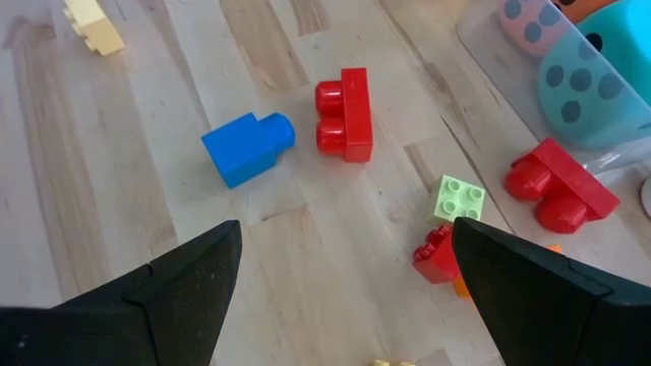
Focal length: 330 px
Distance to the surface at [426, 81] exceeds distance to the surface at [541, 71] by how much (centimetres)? 3.9 cm
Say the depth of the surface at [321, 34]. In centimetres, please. 29.1 cm
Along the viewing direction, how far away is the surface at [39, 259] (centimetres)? 20.9 cm
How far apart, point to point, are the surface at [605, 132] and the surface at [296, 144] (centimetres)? 21.8 cm
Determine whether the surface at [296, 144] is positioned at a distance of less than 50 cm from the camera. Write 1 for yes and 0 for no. 1
